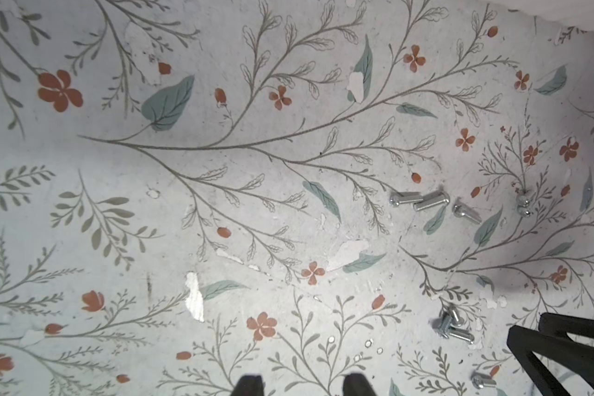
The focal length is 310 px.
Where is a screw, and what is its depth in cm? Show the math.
Location: (439, 198)
Edges: (415, 205), (448, 195)
Apparent size = √((448 − 415)² + (205 − 195)²) = 34 px
Physical size ≈ 2.3 cm
Depth = focal length × physical size ÷ apparent size = 310 × 2.3 ÷ 34 = 21.0 cm
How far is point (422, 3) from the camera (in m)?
0.18
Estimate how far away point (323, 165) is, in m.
0.19
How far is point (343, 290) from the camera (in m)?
0.21
